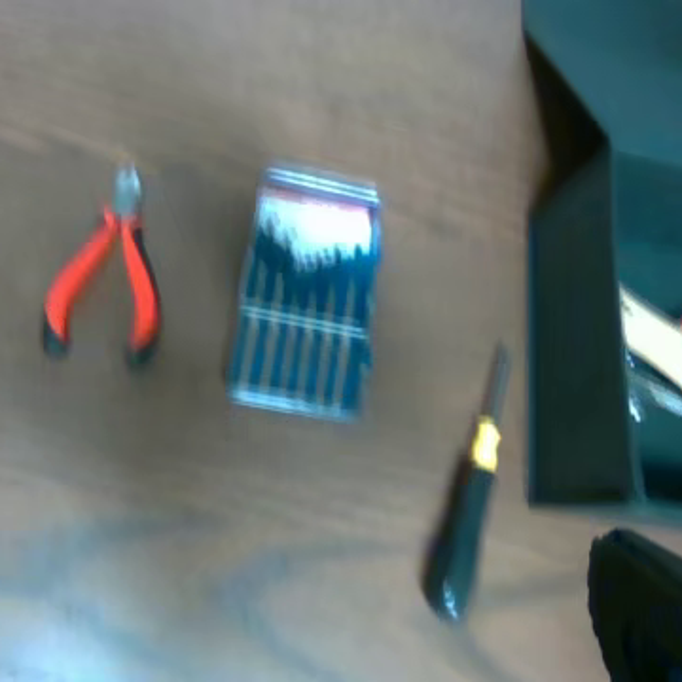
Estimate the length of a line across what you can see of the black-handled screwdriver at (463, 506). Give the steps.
Real size: about 14.4 cm
Edges: (442, 615), (494, 353)
Size in pixels = sqrt((494 - 442)^2 + (615 - 353)^2) = 267 px
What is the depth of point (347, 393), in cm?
32.1
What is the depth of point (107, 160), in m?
0.34
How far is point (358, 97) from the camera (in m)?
0.39
